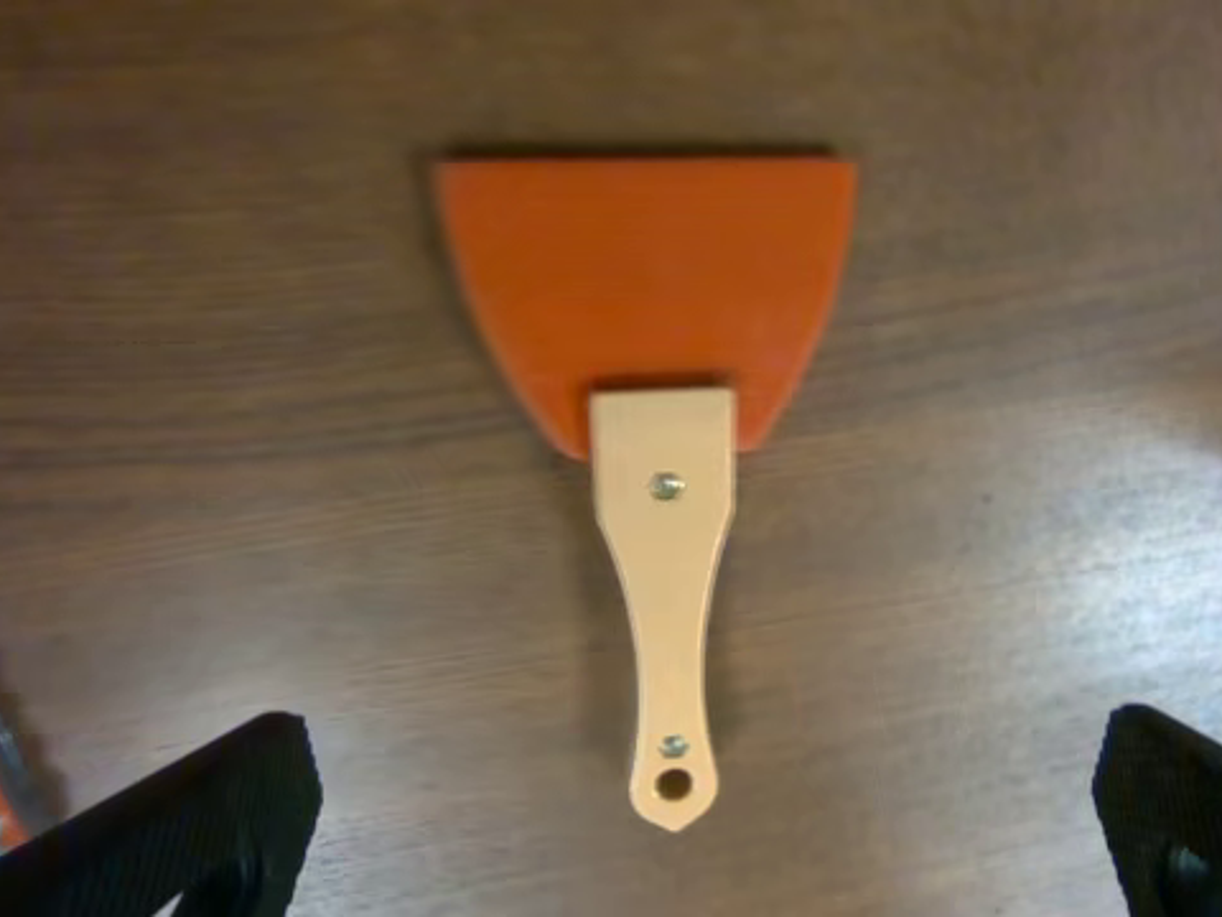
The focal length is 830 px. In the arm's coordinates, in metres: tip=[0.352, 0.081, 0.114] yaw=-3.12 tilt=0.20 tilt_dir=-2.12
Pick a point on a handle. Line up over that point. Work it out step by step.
Handle: at (663, 431)
Going straight down, the gripper lands at: (658, 471)
Error right in the image: about 0.001 m
Error up in the image: about 0.009 m
Image right, in the arm's axes = (cos(yaw), sin(yaw)) = (cos(-3.12), sin(-3.12)) = (-1.000, -0.022)
Image up, in the arm's axes = (-sin(yaw), cos(yaw)) = (0.022, -1.000)
Move = error right * image right + error up * image up = 0.001 * (-1.000, -0.022) + 0.009 * (0.022, -1.000) = (-0.001, -0.009) m
Goal = tip + move = (0.352, 0.081) + (-0.001, -0.009) = (0.351, 0.072) m
Distance to move = sqrt((-0.001)^2 + (-0.009)^2) = 0.009 m
Lined up before the move (within 0.02 m)? 0.009 < 0.02, so yes
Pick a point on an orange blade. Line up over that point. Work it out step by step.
Orange blade: at (650, 266)
Going straight down, the gripper lands at: (658, 471)
Error right in the image: about -0.001 m
Error up in the image: about 0.047 m
Image right, in the arm's axes = (cos(yaw), sin(yaw)) = (cos(-3.12), sin(-3.12)) = (-1.000, -0.022)
Image up, in the arm's axes = (-sin(yaw), cos(yaw)) = (0.022, -1.000)
Move = error right * image right + error up * image up = -0.001 * (-1.000, -0.022) + 0.047 * (0.022, -1.000) = (0.002, -0.047) m
Goal = tip + move = (0.352, 0.081) + (0.002, -0.047) = (0.354, 0.034) m
Distance to move = sqrt(0.002^2 + (-0.047)^2) = 0.047 m
Lined up before the move (within 0.02 m)? 0.047 >= 0.02, so no
